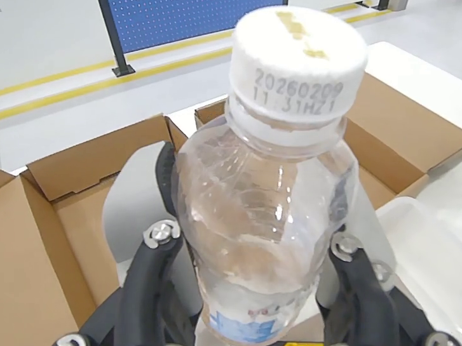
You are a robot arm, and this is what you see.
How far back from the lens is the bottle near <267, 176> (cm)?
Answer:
roughly 9.0 centimeters
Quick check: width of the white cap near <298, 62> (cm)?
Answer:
roughly 3.2 centimeters
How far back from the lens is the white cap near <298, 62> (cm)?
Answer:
roughly 6.7 centimeters
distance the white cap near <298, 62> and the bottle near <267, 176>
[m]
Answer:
roughly 0.035 meters
